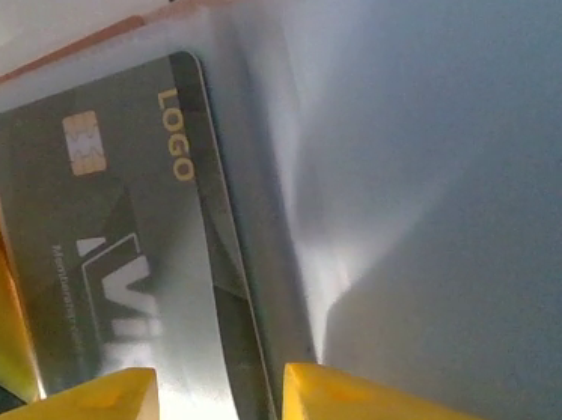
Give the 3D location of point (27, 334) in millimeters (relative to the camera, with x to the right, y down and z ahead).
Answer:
(-53, 26, 121)

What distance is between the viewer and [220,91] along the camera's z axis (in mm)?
103

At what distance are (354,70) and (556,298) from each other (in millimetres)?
43

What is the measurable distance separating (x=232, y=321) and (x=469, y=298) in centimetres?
3.8

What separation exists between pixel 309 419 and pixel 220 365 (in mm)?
33

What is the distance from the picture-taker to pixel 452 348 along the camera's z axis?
94 millimetres

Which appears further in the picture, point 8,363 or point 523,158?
point 8,363

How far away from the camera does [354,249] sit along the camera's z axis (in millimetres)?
98

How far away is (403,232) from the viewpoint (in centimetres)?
9.4

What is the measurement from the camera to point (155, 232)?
10.4cm

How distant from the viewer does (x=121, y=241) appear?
0.353 feet

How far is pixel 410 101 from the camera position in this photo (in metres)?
0.091

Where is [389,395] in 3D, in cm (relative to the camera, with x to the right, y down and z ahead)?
(1.4, 2.4, 8.1)

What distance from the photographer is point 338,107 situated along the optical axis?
96mm

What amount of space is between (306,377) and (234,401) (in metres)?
0.025

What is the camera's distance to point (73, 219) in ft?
0.366

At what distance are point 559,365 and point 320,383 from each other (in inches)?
1.32

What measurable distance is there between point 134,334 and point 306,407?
45 mm

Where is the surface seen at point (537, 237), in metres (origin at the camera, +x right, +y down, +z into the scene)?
(0.035, 0.004, 0.087)
